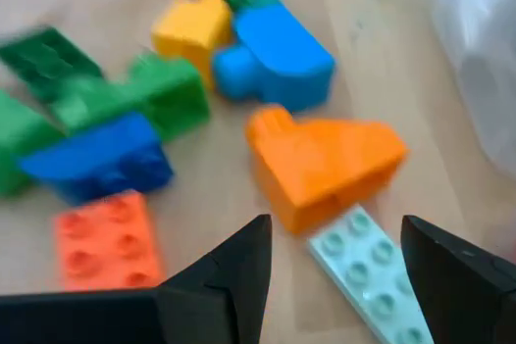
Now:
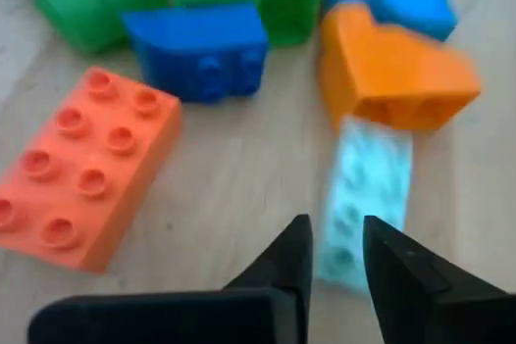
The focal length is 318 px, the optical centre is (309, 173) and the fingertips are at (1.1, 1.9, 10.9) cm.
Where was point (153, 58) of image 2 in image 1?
[62, 188]
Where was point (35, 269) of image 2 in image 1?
out of view
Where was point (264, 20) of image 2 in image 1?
[153, 120]
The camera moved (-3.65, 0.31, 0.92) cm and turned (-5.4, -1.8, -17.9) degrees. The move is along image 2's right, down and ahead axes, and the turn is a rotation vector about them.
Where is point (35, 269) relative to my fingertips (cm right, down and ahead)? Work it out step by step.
Match in image 1: out of view, so can't triangulate
Depth ≈ 10.5 cm
Right of the camera ≈ -9.2 cm
Down from the camera ≈ 3.2 cm
From the fingertips = (right, down, depth) − fingertips = (-9.2, 3.2, 10.5) − (1.1, 1.9, 10.9) = (-10.3, 1.3, -0.4) cm
Between the fingers? no
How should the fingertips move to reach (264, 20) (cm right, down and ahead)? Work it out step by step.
Match in image 1: (153, 120)
Lens distortion: small
Without the rotation = (153, 120) rotated by (5.4, 1.8, 17.9) degrees = (190, 45)
Disparity in x = 190 − 264 = -74 px
Pixels from centre = 190 − 309 = -119 px
Depth = (focal length × move right − pixels from centre × move ahead) ÷ disparity = (318 × (-3.65) − (-119) × 0.92) ÷ (-74) = (-1160.7 − (-109.48)) ÷ (-74) = -1051.22 ÷ (-74) = 14.2 cm
Right of the camera = (x − centre x) × depth ÷ focal length = (264 − 309) × 14.2 ÷ 318 = -2.0 cm
Down from the camera = (y − centre y) × depth ÷ focal length = (20 − 173) × 14.2 ÷ 318 = -6.8 cm
From the fingertips = (right, down, depth) − fingertips = (-2.0, -6.8, 14.2) − (1.1, 1.9, 10.9) = (-3.1, -8.7, 3.3) cm
Between the fingers? no
